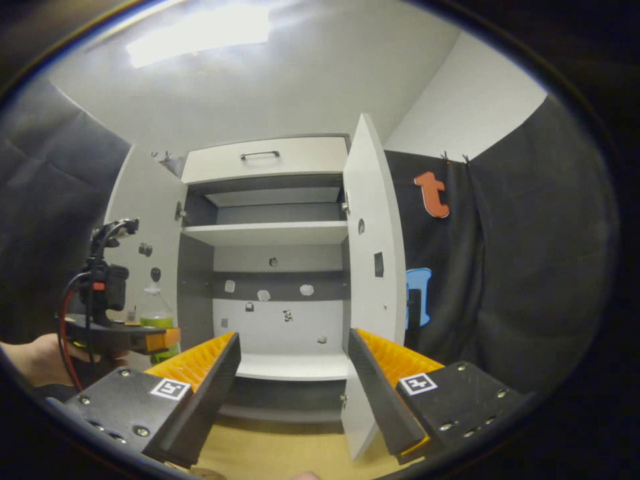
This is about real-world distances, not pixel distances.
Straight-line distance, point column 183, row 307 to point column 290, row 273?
roughly 16.6 inches
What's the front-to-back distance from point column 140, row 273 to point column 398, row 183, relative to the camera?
roughly 26.8 inches
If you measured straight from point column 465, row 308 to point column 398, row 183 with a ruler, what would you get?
roughly 32.0 inches
